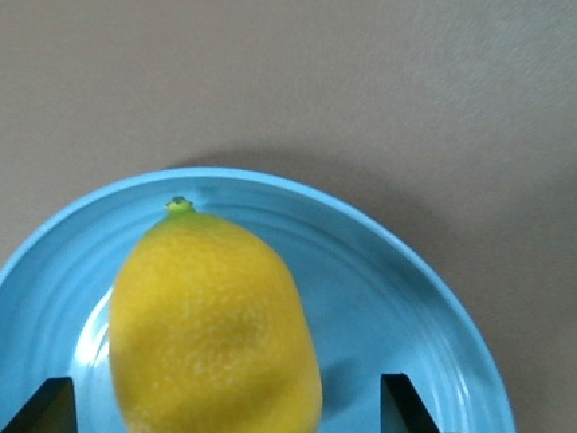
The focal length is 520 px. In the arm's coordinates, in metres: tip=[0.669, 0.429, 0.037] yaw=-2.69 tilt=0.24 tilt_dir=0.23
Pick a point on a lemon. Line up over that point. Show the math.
Lemon: pixel (215, 354)
Where the gripper would land: (229, 382)
Gap right in the image ≈ 0.006 m (as if seen from straight overhead; perspective puts the point's pixel left of the landing spot)
Gap up in the image ≈ 0.022 m
Image right, in the arm's axes = (cos(yaw), sin(yaw)) = (cos(-2.69), sin(-2.69)) = (-0.900, -0.436)
Image up, in the arm's axes = (-sin(yaw), cos(yaw)) = (0.436, -0.900)
Move = gap right · image right + gap up · image up = 0.006 · (-0.900, -0.436) + 0.022 · (0.436, -0.900) = (0.004, -0.022) m
Goal = tip + move = (0.669, 0.429) + (0.004, -0.022) = (0.673, 0.407) m
Length of the move = √(0.004² + (-0.022)²) = 0.022 m
Lined up before moving (within 0.02 m)? 0.022 ≥ 0.02, so no
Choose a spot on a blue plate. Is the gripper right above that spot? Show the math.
Blue plate: pixel (20, 326)
Where the gripper would land: (229, 382)
Gap right in the image ≈ -0.084 m
Gap up in the image ≈ 0.010 m
Image right, in the arm's axes = (cos(yaw), sin(yaw)) = (cos(-2.69), sin(-2.69)) = (-0.900, -0.436)
Image up, in the arm's axes = (-sin(yaw), cos(yaw)) = (0.436, -0.900)
Move = gap right · image right + gap up · image up = -0.084 · (-0.900, -0.436) + 0.010 · (0.436, -0.900) = (0.080, 0.028) m
Goal = tip + move = (0.669, 0.429) + (0.080, 0.028) = (0.749, 0.457) m
Length of the move = √(0.080² + 0.028²) = 0.085 m
Lined up (within 0.02 m)? 0.085 ≥ 0.02, so no
